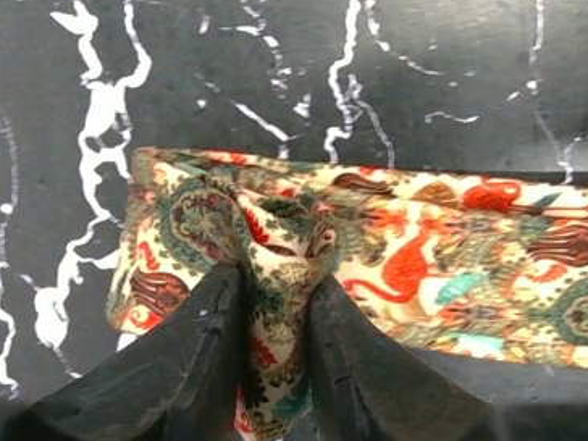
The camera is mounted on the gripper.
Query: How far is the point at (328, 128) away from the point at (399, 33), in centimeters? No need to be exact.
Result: 3 centimeters or so.
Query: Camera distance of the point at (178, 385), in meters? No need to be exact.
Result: I'd say 0.08 meters.
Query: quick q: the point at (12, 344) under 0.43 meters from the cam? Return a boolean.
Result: True
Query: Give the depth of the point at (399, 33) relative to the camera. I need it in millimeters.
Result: Around 185 millimeters.
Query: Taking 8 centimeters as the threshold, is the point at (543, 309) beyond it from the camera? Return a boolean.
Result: True
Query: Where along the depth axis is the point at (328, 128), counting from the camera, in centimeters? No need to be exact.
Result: 20 centimeters, roughly.
